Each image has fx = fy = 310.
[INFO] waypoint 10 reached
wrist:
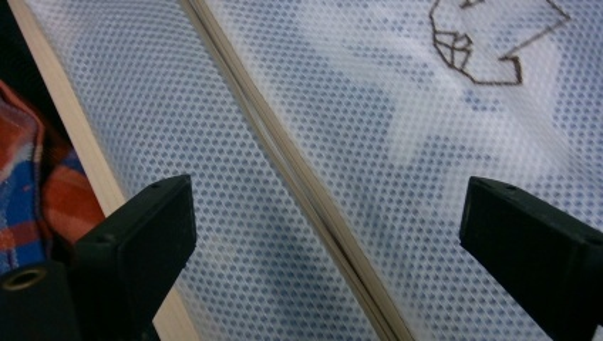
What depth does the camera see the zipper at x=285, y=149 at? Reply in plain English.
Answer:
The camera's distance to the zipper at x=285, y=149 comes out to 153 millimeters.
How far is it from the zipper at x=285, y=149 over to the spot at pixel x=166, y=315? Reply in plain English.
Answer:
A straight line from the zipper at x=285, y=149 to the spot at pixel x=166, y=315 would be 99 millimeters long.
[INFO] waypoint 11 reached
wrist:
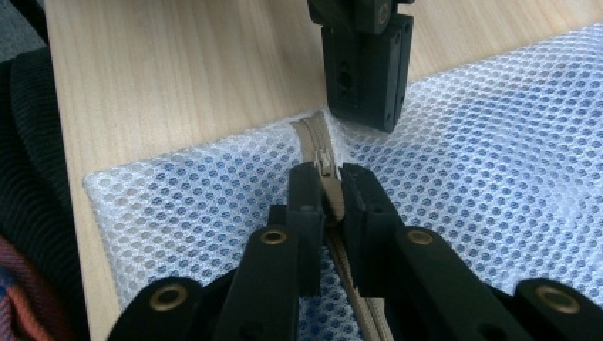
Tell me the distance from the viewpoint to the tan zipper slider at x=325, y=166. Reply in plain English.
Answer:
Seen from the camera, the tan zipper slider at x=325, y=166 lies at a depth of 98 millimeters.
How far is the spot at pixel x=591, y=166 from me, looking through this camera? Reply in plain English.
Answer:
Looking through the camera, the spot at pixel x=591, y=166 is about 117 millimeters away.
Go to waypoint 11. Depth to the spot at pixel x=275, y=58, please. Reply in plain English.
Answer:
The estimated depth of the spot at pixel x=275, y=58 from the camera is 131 millimeters.
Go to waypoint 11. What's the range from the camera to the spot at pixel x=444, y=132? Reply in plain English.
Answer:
The photo places the spot at pixel x=444, y=132 at a depth of 120 millimeters.
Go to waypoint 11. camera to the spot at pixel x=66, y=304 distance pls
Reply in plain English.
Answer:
From where the picture was taken, the spot at pixel x=66, y=304 is about 118 millimeters away.
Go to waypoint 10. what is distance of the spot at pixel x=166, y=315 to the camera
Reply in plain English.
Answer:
The distance from the camera to the spot at pixel x=166, y=315 is 149 millimeters.
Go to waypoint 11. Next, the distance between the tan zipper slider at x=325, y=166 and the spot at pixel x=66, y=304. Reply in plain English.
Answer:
The distance separating the tan zipper slider at x=325, y=166 and the spot at pixel x=66, y=304 is roughly 113 millimeters.
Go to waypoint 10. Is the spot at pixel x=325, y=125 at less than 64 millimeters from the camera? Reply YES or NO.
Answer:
NO
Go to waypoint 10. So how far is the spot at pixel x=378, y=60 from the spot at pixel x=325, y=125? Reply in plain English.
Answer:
The real-world distance between the spot at pixel x=378, y=60 and the spot at pixel x=325, y=125 is approximately 44 millimeters.
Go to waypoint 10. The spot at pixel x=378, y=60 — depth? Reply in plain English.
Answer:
The photo places the spot at pixel x=378, y=60 at a depth of 158 millimeters.
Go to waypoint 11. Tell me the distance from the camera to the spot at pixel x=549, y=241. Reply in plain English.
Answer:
The spot at pixel x=549, y=241 is at a depth of 113 millimeters.
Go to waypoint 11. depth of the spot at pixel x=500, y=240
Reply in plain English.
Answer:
The spot at pixel x=500, y=240 is at a depth of 111 millimeters.
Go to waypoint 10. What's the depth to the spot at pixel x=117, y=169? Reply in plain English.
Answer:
From where the picture was taken, the spot at pixel x=117, y=169 is about 157 millimeters away.
